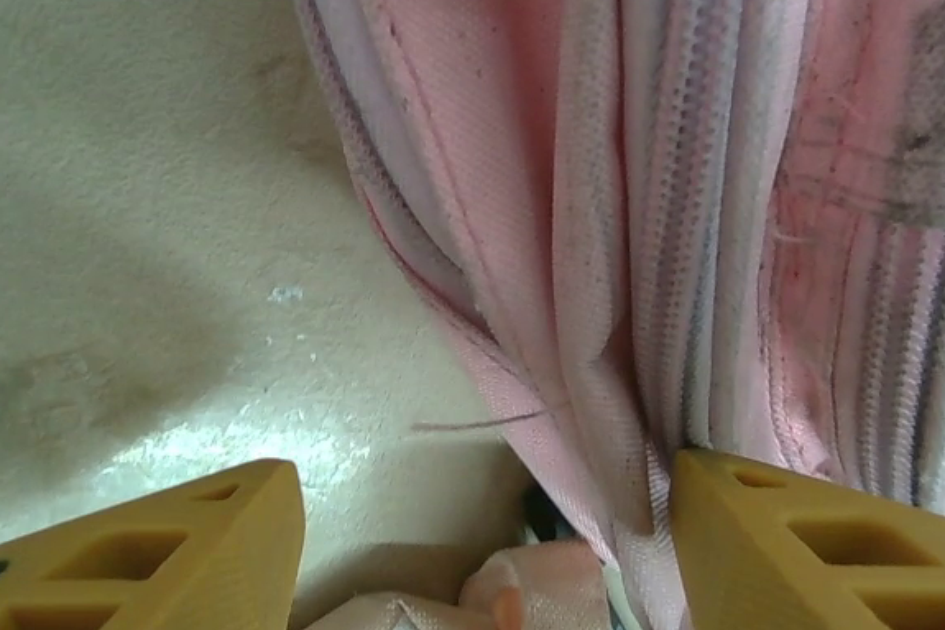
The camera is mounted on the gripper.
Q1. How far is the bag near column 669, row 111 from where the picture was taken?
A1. 2.9 inches

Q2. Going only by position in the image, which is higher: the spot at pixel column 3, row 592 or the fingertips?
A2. The fingertips

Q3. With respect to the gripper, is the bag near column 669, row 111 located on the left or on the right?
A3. Right

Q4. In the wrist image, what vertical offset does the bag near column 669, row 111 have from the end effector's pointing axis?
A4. Up: 2.1 inches

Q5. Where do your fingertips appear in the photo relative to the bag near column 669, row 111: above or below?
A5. Below

